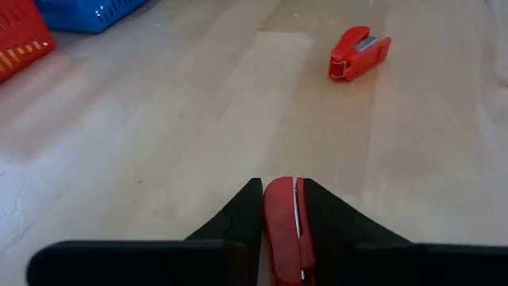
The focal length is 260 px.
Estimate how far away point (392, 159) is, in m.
0.10
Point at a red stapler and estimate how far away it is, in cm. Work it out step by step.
Pixel: (360, 51)
Edges: (335, 47), (375, 66)
Size in the image = sqrt((375 - 335)^2 + (66 - 47)^2) = 44 px
Actual size ≈ 2.4 cm
Depth = focal length * actual size / size in the image = 260 * 2.4 / 44 = 14.2 cm
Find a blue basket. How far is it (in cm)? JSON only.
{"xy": [87, 16], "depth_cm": 22.1}
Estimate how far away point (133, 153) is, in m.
0.13
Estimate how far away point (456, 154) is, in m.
0.10
